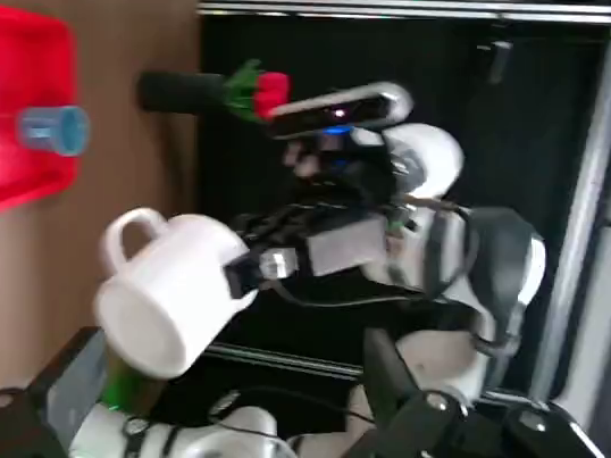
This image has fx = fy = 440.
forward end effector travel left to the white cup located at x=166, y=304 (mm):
160
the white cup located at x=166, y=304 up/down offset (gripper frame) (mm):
52 down
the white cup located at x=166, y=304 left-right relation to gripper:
left
